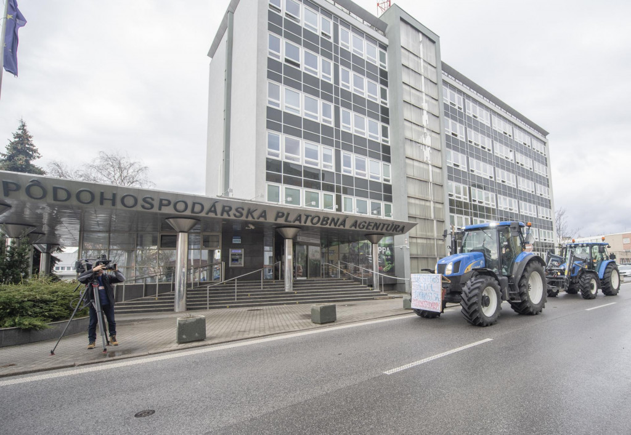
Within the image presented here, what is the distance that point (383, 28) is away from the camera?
31281 millimetres

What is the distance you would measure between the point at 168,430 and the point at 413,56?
115 ft

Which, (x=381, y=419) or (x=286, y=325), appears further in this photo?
(x=286, y=325)

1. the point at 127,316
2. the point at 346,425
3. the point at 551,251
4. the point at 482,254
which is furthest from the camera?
the point at 551,251

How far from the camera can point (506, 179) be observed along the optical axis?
42.1 m

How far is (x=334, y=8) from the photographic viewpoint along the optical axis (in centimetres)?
2647

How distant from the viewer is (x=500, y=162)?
137ft

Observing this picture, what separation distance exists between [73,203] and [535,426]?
13.9m

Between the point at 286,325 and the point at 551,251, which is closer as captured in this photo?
the point at 286,325

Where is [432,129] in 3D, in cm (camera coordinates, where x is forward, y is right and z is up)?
(3238, 1116, 838)

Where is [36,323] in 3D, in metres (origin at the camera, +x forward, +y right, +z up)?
(8.18, -6.71, -2.55)

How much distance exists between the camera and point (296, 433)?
338 cm

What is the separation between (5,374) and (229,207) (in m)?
10.1

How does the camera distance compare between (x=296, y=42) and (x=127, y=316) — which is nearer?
(x=127, y=316)

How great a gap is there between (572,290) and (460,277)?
37.9 feet

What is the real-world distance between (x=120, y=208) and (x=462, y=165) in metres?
32.3

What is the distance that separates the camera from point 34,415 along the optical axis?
411 centimetres

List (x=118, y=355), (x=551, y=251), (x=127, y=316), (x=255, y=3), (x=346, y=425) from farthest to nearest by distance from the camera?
(x=255, y=3)
(x=551, y=251)
(x=127, y=316)
(x=118, y=355)
(x=346, y=425)

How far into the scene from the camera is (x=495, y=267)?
32.6 feet

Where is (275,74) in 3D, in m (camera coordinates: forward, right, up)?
(22.27, -2.64, 9.39)

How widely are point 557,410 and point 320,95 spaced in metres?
23.5

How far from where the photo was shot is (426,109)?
32.0 metres

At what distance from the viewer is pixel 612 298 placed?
14.8m
